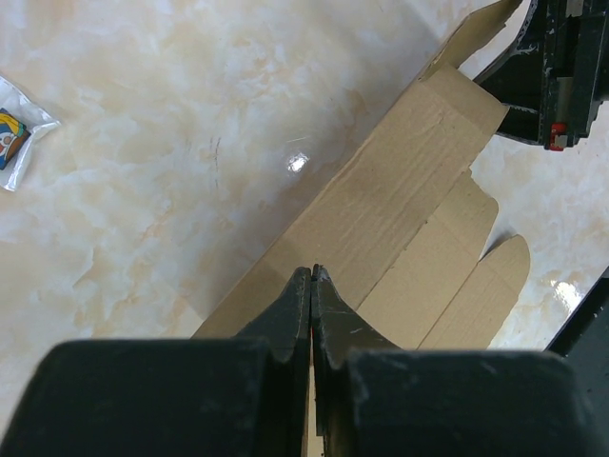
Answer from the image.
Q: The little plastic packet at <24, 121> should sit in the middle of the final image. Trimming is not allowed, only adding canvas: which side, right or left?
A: left
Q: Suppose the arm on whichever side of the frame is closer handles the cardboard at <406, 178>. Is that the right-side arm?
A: yes
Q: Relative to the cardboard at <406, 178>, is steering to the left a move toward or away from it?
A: away from
